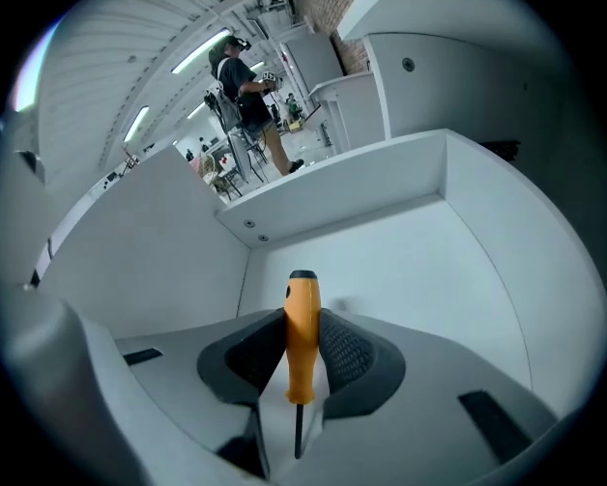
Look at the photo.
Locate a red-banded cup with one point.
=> The camera can't see the red-banded cup from here.
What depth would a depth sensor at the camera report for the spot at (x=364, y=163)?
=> Approximately 13.0 centimeters.
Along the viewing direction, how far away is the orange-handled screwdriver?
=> Approximately 9.7 centimeters.
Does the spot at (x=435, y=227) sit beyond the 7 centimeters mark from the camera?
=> Yes.
